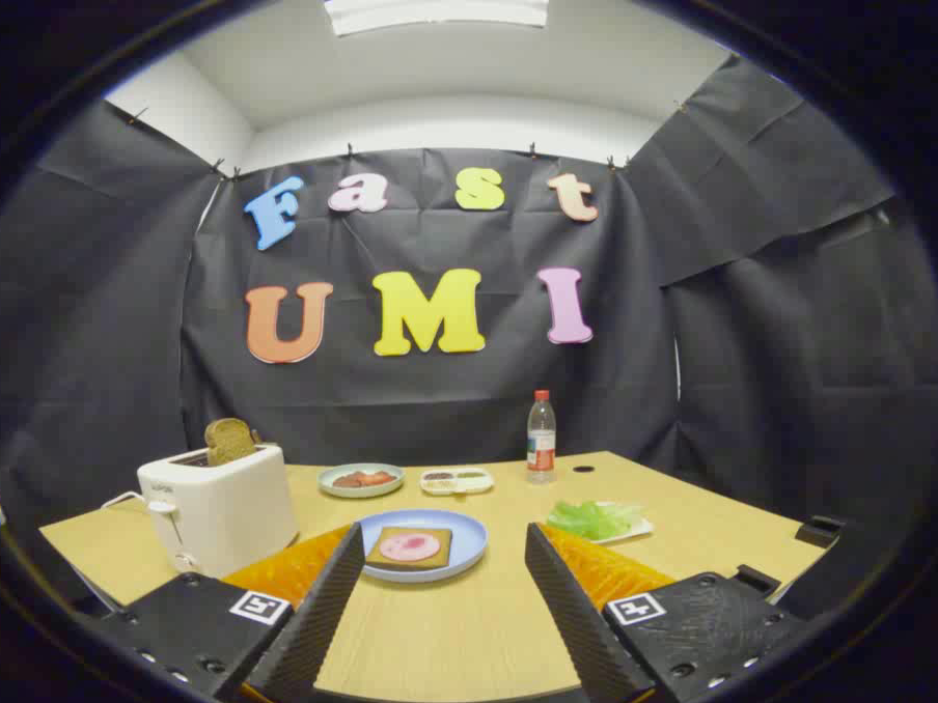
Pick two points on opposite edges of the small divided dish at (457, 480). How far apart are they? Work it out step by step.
True span ~ 16.2 cm
Opposite edges: (419, 484), (493, 479)
Span in pixels = sqrt((493 - 419)**2 + (484 - 479)**2) = 74 px
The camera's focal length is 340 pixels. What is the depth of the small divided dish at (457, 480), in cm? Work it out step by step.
Depth = focal length * true span / span in pixels = 340 * 16.2 / 74 = 74.4 cm
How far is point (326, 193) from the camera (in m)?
1.02
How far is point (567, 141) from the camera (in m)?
1.07
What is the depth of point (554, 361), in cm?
106.9
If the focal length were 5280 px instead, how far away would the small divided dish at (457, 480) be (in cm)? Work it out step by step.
Depth = focal length * true span / span in pixels = 5280 * 16.2 / 74 = 1155.9 cm
